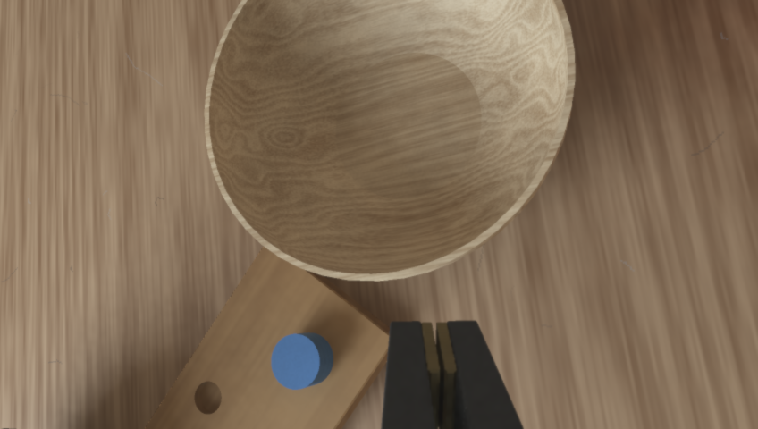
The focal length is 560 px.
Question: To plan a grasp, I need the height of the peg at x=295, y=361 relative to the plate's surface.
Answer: 1.1 centimeters

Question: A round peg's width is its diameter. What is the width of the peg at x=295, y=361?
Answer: 1.7 centimeters

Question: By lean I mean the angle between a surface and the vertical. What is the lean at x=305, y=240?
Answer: 30 degrees

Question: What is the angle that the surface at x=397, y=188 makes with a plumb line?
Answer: 90 degrees

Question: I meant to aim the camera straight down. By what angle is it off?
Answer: 21 degrees

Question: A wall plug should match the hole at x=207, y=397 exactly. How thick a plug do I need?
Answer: 1.1 centimeters

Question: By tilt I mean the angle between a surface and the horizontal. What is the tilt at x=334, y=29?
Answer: 39 degrees

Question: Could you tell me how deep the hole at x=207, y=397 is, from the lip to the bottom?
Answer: 0.4 centimeters

